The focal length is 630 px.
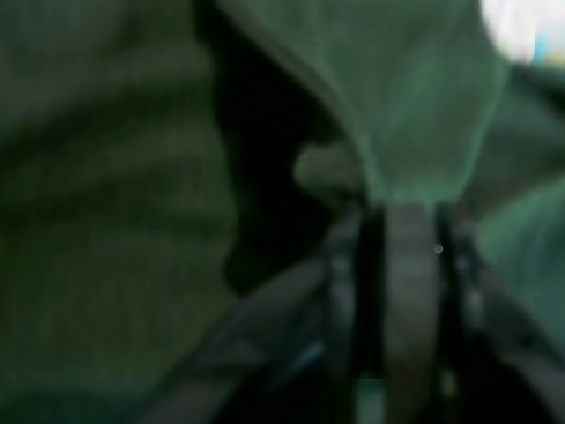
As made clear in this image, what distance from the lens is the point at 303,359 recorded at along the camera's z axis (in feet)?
0.281

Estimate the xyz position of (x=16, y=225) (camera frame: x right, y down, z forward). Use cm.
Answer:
(-6.9, 0.5, 18.4)

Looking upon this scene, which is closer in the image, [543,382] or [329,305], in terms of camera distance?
[543,382]

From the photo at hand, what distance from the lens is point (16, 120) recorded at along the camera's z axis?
185 mm

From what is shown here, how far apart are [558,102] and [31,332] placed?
0.188 m

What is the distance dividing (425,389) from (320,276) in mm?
24

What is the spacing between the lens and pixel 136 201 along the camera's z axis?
189mm

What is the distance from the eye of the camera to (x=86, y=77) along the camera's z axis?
7.47 inches

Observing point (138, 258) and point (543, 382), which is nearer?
point (543, 382)

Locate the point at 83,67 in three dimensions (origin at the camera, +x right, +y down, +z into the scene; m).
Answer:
(-0.053, -0.039, 0.190)

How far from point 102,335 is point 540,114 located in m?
0.161

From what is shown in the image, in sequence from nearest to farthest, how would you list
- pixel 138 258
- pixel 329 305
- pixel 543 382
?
1. pixel 543 382
2. pixel 329 305
3. pixel 138 258

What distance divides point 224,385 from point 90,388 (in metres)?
0.114

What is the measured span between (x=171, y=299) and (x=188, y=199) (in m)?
0.029

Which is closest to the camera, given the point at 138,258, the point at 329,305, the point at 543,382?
the point at 543,382

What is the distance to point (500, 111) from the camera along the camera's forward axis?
0.214m

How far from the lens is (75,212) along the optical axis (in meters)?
0.187

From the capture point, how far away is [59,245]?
185 mm

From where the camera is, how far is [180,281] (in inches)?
7.34

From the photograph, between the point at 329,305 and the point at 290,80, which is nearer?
the point at 329,305

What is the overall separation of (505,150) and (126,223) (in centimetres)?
12.4

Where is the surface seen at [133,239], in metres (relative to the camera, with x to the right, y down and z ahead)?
(-0.040, 0.008, 0.187)

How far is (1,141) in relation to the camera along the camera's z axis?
18.4 centimetres
